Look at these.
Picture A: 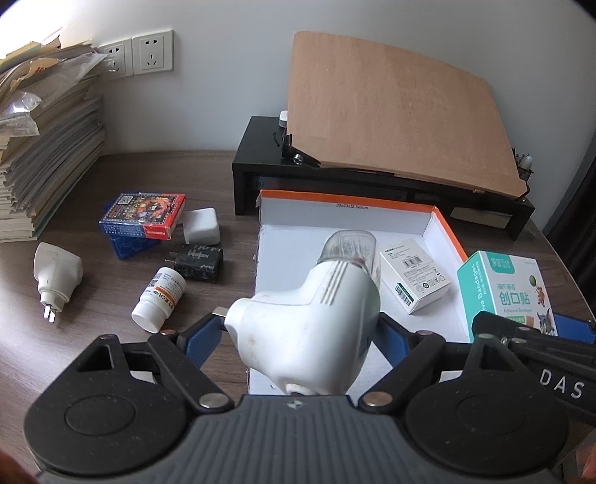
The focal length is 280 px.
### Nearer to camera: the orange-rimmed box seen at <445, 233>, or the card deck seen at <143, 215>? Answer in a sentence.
The card deck is closest.

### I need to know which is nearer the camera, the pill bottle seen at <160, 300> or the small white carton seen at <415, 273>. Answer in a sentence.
That's the pill bottle.

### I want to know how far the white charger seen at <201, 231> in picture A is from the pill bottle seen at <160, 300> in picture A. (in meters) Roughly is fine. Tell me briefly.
Around 0.10 metres.

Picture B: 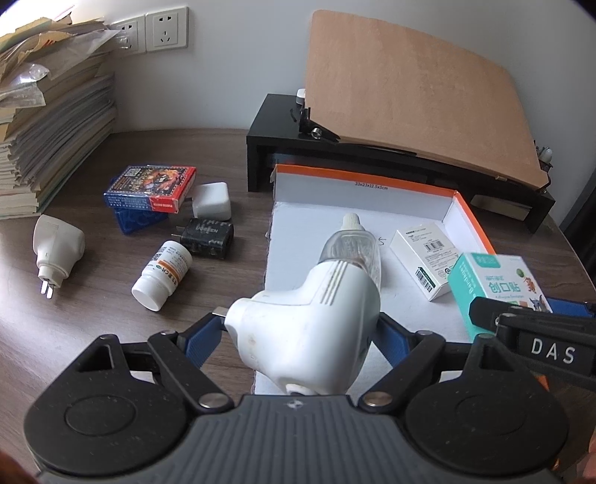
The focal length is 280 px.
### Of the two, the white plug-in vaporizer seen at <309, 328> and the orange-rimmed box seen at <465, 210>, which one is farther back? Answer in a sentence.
It's the orange-rimmed box.

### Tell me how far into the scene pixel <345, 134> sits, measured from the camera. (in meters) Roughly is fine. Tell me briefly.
Looks like 0.27 metres.

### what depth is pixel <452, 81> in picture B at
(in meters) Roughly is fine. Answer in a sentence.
It's about 0.31 metres away.

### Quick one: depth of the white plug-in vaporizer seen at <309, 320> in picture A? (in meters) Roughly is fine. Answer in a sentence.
The white plug-in vaporizer seen at <309, 320> in picture A sits about 0.10 metres away.

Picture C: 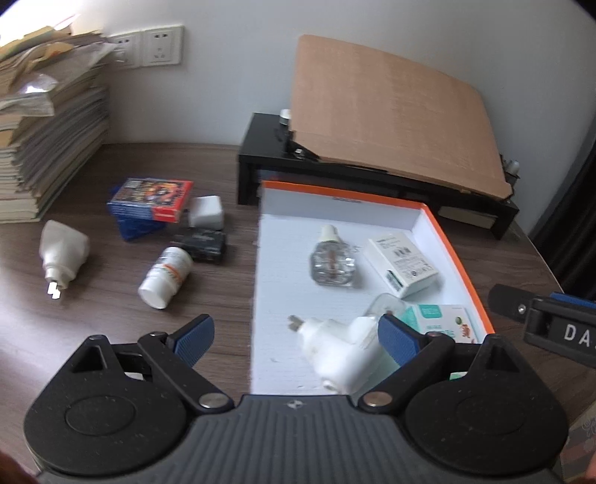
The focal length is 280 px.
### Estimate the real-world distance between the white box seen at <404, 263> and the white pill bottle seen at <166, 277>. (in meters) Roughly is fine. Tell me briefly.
Somewhere around 0.25 metres.

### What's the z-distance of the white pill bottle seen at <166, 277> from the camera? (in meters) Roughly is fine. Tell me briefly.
Roughly 0.23 metres.

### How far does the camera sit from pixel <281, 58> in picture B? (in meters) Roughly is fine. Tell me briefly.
About 0.38 metres.

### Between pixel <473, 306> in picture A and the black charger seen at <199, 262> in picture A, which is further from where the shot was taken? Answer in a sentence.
The black charger seen at <199, 262> in picture A is the more distant one.

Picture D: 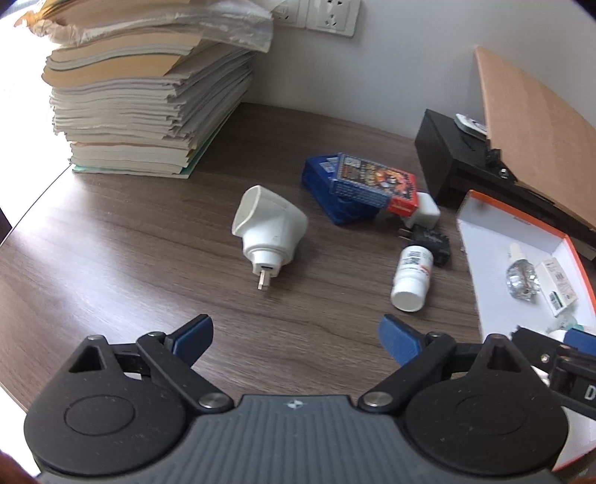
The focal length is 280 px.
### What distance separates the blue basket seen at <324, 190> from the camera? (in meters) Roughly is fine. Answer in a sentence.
I'd say 0.29 metres.

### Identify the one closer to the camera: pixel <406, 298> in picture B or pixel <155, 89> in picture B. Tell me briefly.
Pixel <406, 298> in picture B.

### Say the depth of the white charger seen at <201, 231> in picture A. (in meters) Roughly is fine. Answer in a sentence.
The depth is 0.29 metres.

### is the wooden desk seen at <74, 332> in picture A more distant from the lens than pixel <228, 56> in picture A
no

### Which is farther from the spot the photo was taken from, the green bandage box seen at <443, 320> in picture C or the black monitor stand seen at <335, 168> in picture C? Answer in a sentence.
The black monitor stand is further.

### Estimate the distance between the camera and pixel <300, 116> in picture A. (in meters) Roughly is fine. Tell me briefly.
About 0.32 metres from the camera.

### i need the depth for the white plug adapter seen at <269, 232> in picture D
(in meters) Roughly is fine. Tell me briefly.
Looks like 0.21 metres.

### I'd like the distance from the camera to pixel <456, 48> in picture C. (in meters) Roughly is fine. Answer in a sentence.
Pixel <456, 48> in picture C sits about 0.37 metres away.

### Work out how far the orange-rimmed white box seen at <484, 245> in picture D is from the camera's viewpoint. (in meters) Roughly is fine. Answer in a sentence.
I'd say 0.30 metres.

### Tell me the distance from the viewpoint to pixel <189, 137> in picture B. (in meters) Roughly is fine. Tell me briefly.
Maybe 0.44 metres.

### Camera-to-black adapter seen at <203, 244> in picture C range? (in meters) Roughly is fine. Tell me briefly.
Somewhere near 0.28 metres.

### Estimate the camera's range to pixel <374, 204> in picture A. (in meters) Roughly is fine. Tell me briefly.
Looks like 0.33 metres.

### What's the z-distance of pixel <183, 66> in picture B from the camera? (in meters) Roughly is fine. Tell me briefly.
Close to 0.38 metres.

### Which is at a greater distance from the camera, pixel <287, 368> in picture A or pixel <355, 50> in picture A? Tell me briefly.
Looks like pixel <355, 50> in picture A.

